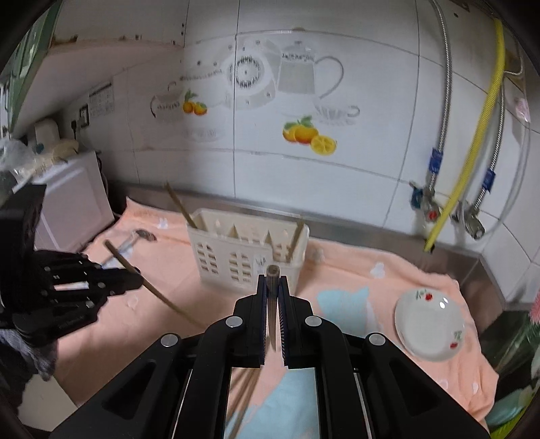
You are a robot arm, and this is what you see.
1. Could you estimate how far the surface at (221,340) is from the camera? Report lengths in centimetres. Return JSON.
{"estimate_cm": 7}
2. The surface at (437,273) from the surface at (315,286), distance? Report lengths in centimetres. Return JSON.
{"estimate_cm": 31}
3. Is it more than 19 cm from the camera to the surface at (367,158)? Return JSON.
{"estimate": true}
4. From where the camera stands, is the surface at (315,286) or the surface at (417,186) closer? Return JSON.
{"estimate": "surface at (417,186)"}
